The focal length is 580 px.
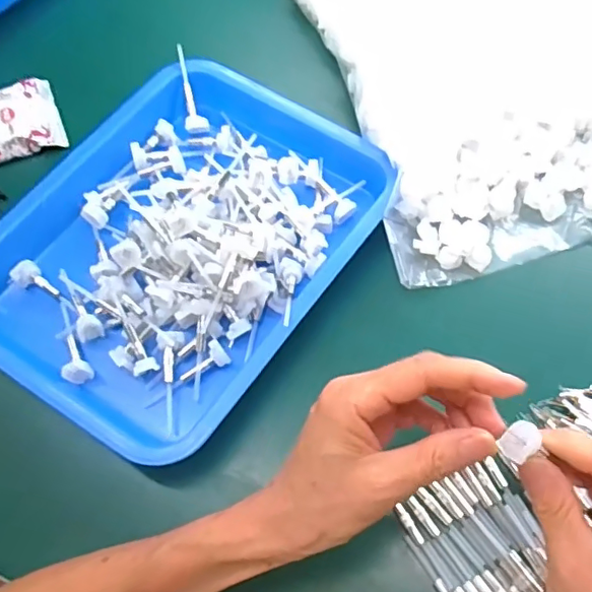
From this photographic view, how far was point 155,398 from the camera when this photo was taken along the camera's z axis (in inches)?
15.70

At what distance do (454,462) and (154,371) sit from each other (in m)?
0.231

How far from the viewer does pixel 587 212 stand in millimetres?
435

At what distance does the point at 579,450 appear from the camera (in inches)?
9.47

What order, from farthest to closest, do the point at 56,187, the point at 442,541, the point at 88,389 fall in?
1. the point at 56,187
2. the point at 88,389
3. the point at 442,541

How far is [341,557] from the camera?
1.083 feet

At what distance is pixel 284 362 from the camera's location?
1.304 feet

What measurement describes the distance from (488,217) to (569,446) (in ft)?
0.775

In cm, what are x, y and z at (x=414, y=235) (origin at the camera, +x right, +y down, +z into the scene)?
(8.9, -4.0, 42.9)

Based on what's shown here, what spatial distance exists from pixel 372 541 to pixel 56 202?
0.335 metres

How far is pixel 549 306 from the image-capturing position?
420 millimetres

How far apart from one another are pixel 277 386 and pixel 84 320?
13.7cm

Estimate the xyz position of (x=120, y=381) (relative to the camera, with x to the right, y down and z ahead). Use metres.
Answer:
(-0.117, 0.064, 0.411)

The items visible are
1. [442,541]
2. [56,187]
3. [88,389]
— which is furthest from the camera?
[56,187]

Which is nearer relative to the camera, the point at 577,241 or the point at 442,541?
the point at 442,541

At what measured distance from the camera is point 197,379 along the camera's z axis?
39.5cm

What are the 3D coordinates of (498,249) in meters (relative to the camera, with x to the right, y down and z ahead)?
(0.153, -0.031, 0.430)

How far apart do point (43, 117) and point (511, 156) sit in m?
0.381

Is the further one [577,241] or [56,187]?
[56,187]

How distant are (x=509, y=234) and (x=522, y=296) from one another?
0.157ft

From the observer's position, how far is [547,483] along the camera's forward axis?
0.248 meters

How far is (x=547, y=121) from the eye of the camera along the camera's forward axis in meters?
0.458

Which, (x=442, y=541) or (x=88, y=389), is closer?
(x=442, y=541)
